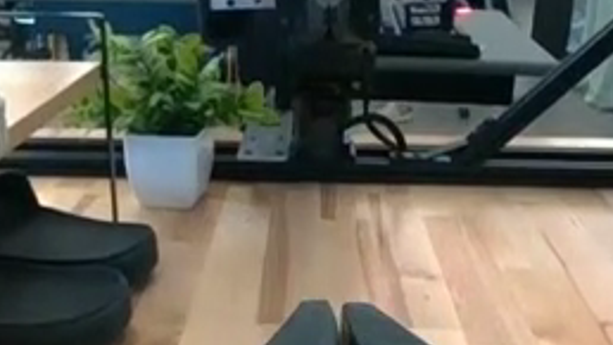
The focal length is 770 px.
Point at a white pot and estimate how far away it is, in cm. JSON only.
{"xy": [169, 160], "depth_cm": 68.5}
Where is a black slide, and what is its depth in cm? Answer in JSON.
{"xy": [27, 231], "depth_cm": 56.8}
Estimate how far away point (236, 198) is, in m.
0.733
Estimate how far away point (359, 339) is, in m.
0.091
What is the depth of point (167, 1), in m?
1.077
